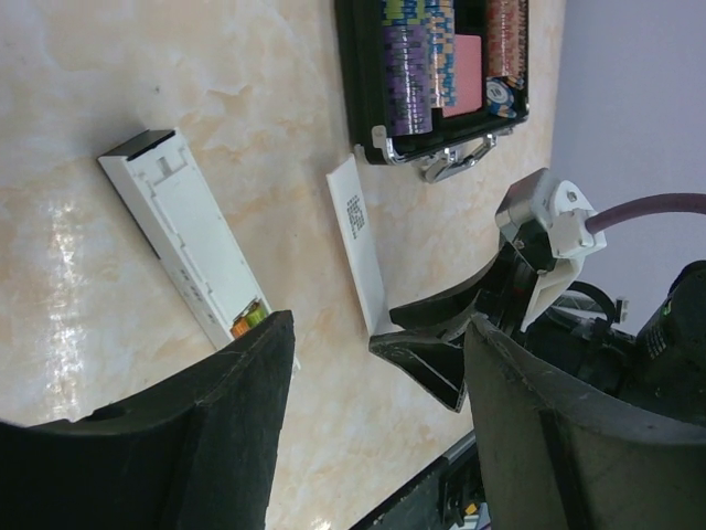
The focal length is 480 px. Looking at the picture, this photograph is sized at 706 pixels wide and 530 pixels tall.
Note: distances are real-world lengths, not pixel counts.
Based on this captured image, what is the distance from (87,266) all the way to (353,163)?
0.599 ft

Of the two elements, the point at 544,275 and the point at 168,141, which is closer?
the point at 168,141

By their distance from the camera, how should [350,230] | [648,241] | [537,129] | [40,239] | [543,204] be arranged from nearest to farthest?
[40,239] → [543,204] → [350,230] → [537,129] → [648,241]

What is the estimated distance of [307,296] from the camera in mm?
314

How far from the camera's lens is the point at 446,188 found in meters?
0.462

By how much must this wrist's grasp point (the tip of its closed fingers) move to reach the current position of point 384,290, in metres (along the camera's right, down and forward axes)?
(0.019, 0.002, 0.238)

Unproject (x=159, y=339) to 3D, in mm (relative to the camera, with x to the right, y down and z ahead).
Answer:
(-92, 35, 230)

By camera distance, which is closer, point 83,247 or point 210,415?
point 210,415

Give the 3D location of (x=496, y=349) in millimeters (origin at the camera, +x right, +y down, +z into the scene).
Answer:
(33, 20, 109)

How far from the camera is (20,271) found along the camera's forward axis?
0.181 meters

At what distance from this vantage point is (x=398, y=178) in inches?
15.29

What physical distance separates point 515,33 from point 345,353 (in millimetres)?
338

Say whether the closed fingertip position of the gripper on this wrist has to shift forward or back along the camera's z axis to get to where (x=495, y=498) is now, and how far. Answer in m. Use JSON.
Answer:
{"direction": "back", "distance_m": 0.043}

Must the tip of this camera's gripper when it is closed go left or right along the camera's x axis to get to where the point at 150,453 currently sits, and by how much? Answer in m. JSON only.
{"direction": "left", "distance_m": 0.032}

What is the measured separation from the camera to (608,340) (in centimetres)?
27.0

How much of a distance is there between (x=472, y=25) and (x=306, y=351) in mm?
326

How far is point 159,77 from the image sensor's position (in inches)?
8.51

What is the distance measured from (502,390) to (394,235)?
298 mm

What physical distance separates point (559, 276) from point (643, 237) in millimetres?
628

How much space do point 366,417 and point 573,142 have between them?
648 millimetres

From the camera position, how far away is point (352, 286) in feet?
1.156

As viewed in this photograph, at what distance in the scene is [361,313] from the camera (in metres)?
0.365

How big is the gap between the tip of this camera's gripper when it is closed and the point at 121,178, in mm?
122

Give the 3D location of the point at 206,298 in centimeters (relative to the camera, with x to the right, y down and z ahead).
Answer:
(-6.7, 1.6, 22.3)

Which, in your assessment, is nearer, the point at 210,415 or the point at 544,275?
the point at 210,415

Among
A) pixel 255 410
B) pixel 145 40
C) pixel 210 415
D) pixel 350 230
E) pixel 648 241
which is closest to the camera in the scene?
pixel 210 415

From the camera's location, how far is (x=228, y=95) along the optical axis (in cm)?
24.7
